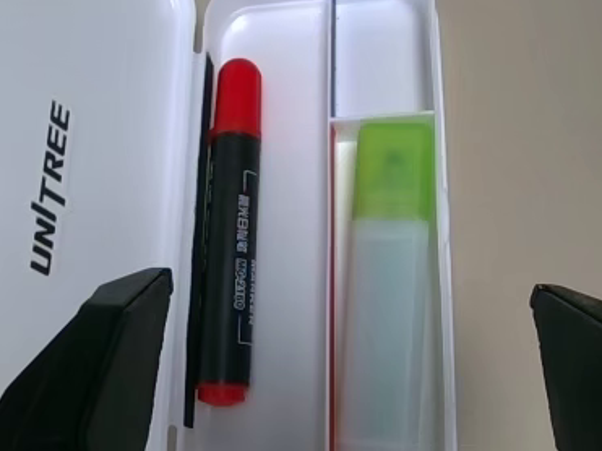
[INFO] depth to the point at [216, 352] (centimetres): 20.3
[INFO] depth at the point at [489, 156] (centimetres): 22.5
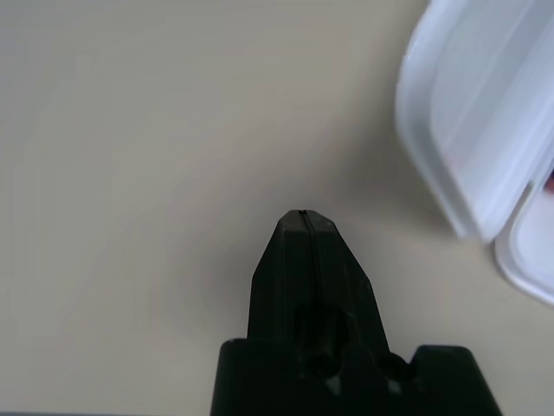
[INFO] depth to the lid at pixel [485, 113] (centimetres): 9.8
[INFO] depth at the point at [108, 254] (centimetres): 17.3
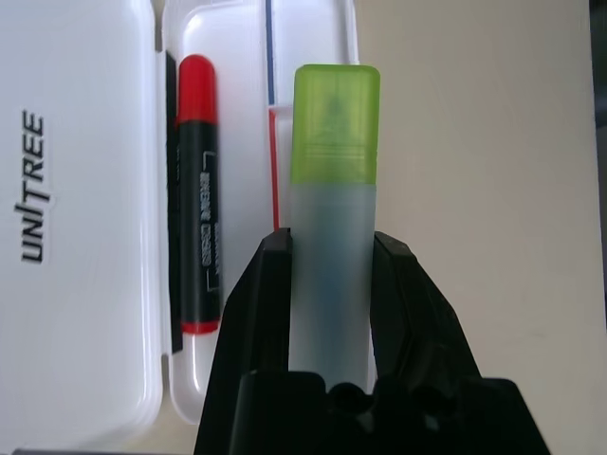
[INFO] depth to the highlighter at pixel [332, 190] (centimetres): 11.1
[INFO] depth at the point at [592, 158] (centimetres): 15.2
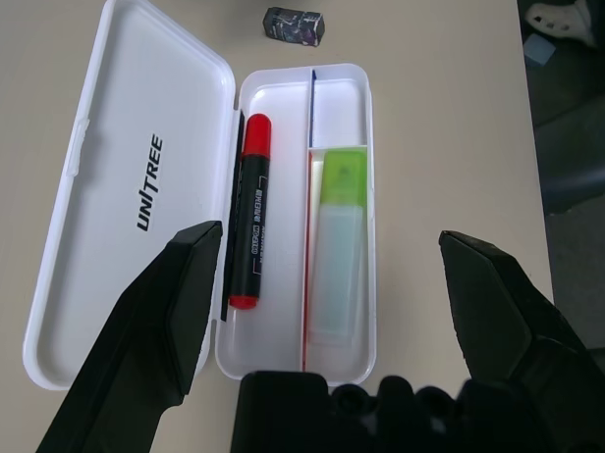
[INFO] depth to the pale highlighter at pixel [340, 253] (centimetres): 22.3
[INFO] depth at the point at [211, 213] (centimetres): 23.3
